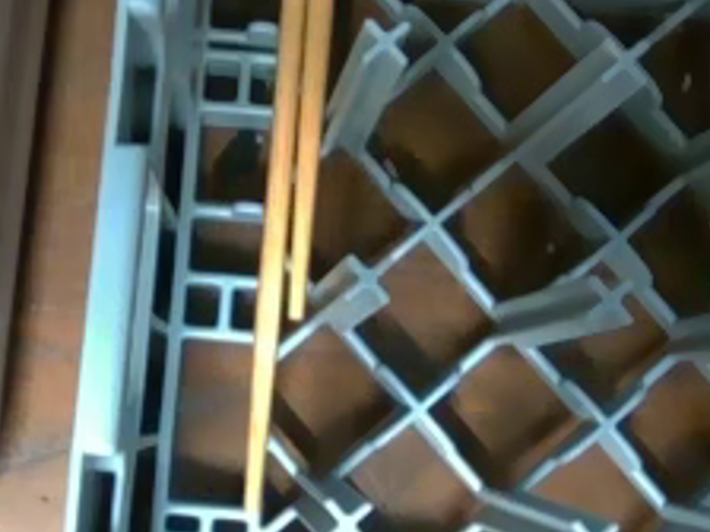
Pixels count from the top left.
1. hey which is further back, the point at (42, 102) or the point at (122, 226)
Looks like the point at (42, 102).
2. I'd like to know the distance between the point at (42, 102) and the point at (518, 106). I need it in centimeters. Round it.
I'd say 15 centimeters.
3. distance the point at (302, 270) and the point at (271, 501)
I need it in centimeters. Round it.
That's roughly 7 centimeters.
4. What's the distance from my viewpoint to the point at (198, 463)? I need it in centimeters. Round it.
It's about 30 centimeters away.
